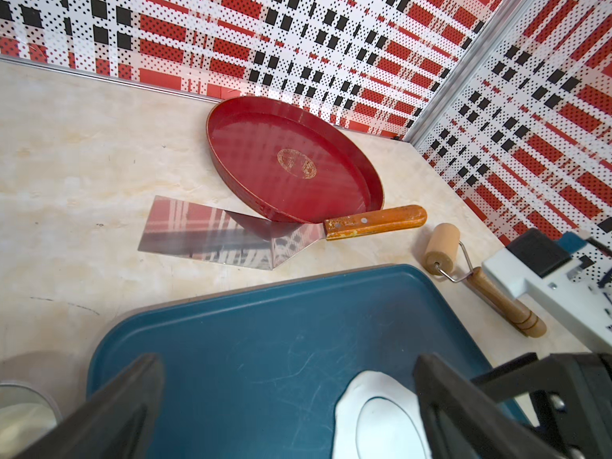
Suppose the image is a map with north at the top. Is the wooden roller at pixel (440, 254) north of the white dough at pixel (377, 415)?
yes
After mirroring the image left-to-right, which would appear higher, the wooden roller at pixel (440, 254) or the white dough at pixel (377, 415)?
the wooden roller
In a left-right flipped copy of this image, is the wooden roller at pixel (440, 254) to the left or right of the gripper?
left
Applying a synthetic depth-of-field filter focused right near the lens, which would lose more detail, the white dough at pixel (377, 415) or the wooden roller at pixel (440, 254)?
the wooden roller
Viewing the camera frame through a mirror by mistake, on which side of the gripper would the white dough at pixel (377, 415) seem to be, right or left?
left
